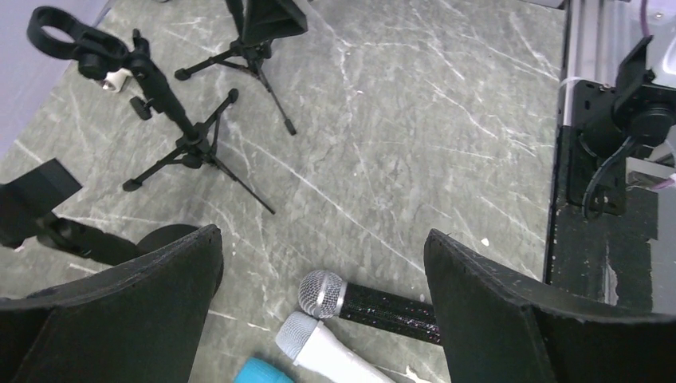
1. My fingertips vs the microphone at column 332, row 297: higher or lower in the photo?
higher
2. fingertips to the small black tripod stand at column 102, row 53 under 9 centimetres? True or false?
false
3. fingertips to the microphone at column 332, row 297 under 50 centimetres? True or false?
true
